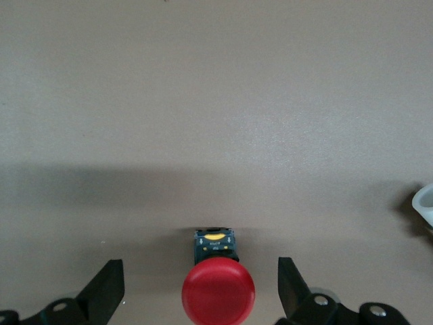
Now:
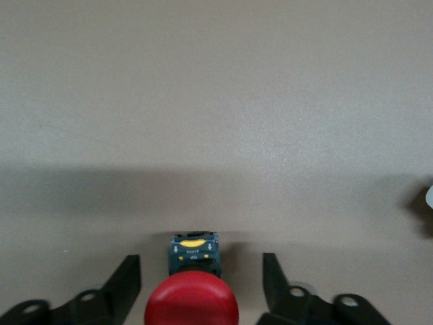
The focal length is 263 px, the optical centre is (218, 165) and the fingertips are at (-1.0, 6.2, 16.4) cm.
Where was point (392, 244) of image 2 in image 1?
[382, 241]
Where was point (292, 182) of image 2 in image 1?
[297, 186]
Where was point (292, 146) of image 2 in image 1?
[297, 155]
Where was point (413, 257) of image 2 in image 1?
[400, 253]
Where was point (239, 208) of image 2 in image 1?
[251, 208]
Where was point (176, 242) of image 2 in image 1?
[199, 235]
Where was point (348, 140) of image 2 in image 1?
[346, 151]
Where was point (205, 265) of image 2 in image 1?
[225, 254]
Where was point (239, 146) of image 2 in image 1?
[252, 155]
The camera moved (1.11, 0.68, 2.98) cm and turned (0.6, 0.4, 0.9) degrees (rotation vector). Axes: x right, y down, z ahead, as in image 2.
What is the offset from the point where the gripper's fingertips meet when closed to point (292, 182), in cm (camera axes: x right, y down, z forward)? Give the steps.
Same point in image 1: (297, 186)
Lens distortion: small
Corrected for the turn = (297, 186) rotated by (-0.6, -0.4, -0.9) degrees = (295, 187)
Shift in y = 187 - 182 = 5 px, too small to triangulate
Depth ≈ 18.4 cm
Right of the camera = (x - centre x) * depth / focal length = (292 - 218) * 18.4 / 263 = 5.2 cm
Down from the camera = (y - centre y) * depth / focal length = (182 - 165) * 18.4 / 263 = 1.2 cm
From the fingertips = (right, down, depth) - fingertips = (5.2, 1.2, 18.4) - (-1.0, 6.2, 16.4) = (6.2, -5.0, 2.0) cm
Would the fingertips close on that exact spot? no
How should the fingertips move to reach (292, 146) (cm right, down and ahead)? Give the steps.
Same point in image 1: (297, 155)
Lens distortion: small
Corrected for the turn = (297, 155) rotated by (-0.6, -0.4, -0.9) degrees = (295, 157)
Shift in y = 157 - 146 = 11 px
Pixels from centre = 157 - 165 = -8 px
Depth = (focal length * move down - pixels from centre * move ahead) / shift = (263 * 0.68 - (-8) * 2.98) / 11 = (178.84 - (-23.84)) / 11 = 202.68 / 11 = 18.4 cm
Right of the camera = (x - centre x) * depth / focal length = (292 - 218) * 18.4 / 263 = 5.2 cm
Down from the camera = (y - centre y) * depth / focal length = (146 - 165) * 18.4 / 263 = -1.3 cm
From the fingertips = (right, down, depth) - fingertips = (5.2, -1.3, 18.4) - (-1.0, 6.2, 16.4) = (6.2, -7.5, 2.0) cm
Would the fingertips close on that exact spot? no
